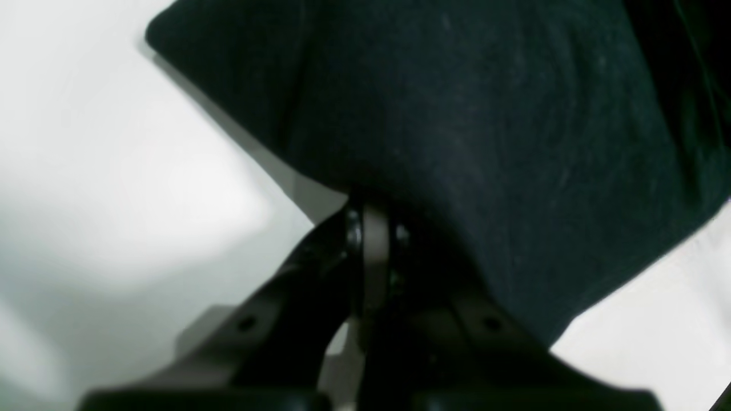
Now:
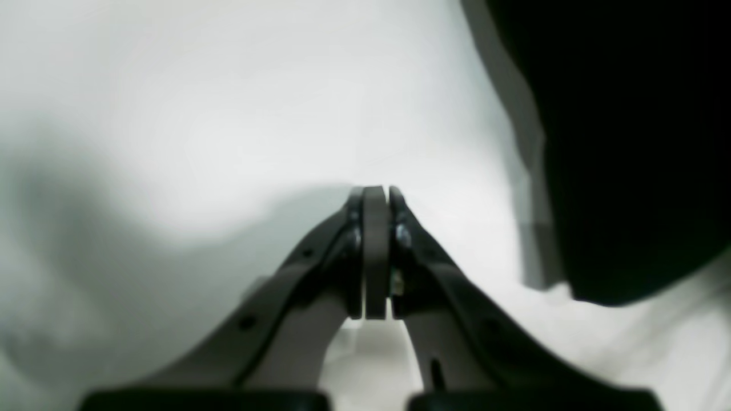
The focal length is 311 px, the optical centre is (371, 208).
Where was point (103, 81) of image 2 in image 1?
out of view
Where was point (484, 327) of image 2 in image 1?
on the gripper
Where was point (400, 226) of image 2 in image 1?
on the gripper
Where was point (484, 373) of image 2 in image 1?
on the gripper
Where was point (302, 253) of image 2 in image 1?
on the gripper
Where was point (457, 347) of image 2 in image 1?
on the gripper
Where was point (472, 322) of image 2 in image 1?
on the gripper
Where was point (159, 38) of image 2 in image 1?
out of view
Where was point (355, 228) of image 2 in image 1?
on the gripper
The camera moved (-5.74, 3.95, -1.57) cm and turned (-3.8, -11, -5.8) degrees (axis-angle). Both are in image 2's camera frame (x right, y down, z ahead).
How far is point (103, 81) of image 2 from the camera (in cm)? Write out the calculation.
Same point in image 1: out of view, so can't triangulate
Depth: about 14.1 cm
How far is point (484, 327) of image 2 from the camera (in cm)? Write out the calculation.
Same point in image 1: it moves with the camera, so can't triangulate
Depth: about 6.2 cm
